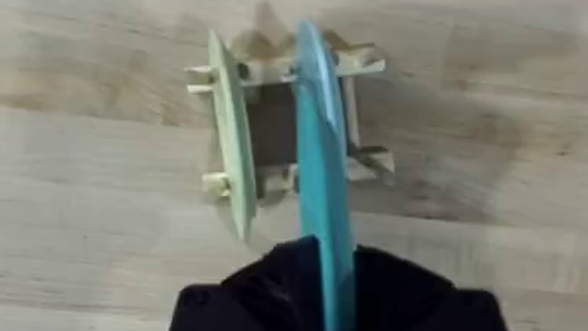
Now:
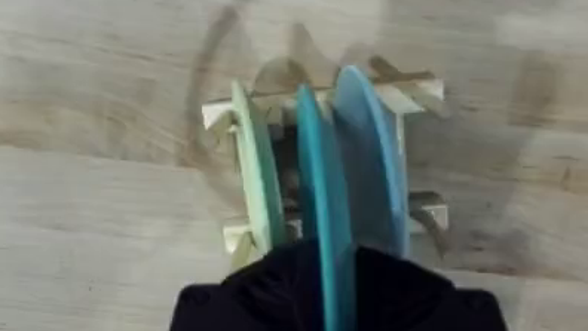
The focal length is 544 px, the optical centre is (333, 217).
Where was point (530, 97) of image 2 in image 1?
[458, 64]
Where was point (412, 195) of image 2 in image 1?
[363, 148]
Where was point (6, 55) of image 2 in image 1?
[21, 30]
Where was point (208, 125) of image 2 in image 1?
[191, 89]
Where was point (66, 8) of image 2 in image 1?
out of view
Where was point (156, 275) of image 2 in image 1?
[144, 224]
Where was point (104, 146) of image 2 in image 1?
[101, 108]
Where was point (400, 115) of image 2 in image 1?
[350, 77]
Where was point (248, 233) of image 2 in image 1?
[224, 179]
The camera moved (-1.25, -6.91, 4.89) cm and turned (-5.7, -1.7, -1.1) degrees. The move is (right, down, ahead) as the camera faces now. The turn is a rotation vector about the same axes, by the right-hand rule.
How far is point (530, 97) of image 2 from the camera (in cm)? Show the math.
Match in image 1: (458, 64)
Lens distortion: small
Corrected for the turn = (458, 64) rotated by (5.7, 1.7, 1.1) degrees = (483, 5)
Parallax in y = 5 - 97 = -92 px
Pixels from centre = 5 - 217 = -212 px
Depth = (focal length × move down - pixels from centre × move ahead) / parallax = (544 × (-6.91) - (-212) × 4.89) / (-92) = (-3759.04 - (-1036.68)) / (-92) = -2722.36 / (-92) = 29.6 cm
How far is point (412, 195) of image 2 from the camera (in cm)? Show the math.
Match in image 1: (363, 148)
Lens distortion: small
Corrected for the turn = (363, 148) rotated by (5.7, 1.7, 1.1) degrees = (382, 93)
Parallax in y = 93 - 195 = -102 px
Pixels from centre = 93 - 217 = -124 px
Depth = (focal length × move down - pixels from centre × move ahead) / parallax = (544 × (-6.91) - (-124) × 4.89) / (-102) = (-3759.04 - (-606.36)) / (-102) = -3152.68 / (-102) = 30.9 cm
